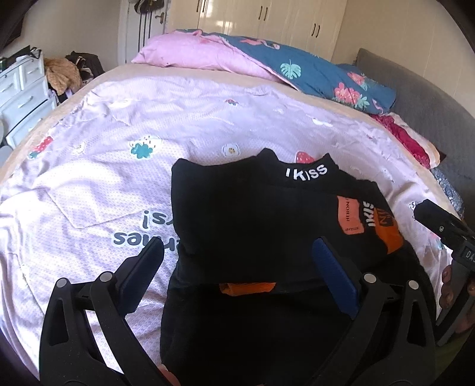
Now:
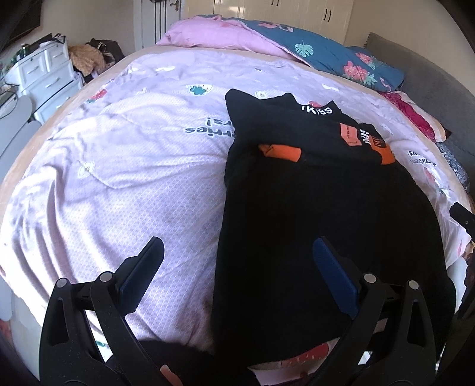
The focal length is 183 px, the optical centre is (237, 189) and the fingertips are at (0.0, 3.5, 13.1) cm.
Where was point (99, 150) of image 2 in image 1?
[31, 250]
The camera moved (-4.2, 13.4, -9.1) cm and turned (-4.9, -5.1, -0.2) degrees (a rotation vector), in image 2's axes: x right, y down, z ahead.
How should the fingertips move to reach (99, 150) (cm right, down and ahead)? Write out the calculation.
Same point in image 1: (31, 250)
Lens distortion: too large to triangulate
Estimated depth ≈ 23.0 cm
Right of the camera ≈ -22.4 cm
Down from the camera ≈ -6.3 cm
Offset = (right, down, depth) - fingertips = (-22.4, -6.3, 23.0) - (0.0, 3.5, 13.1) = (-22.4, -9.8, 9.9) cm
Would closing now pinch that exact spot? no
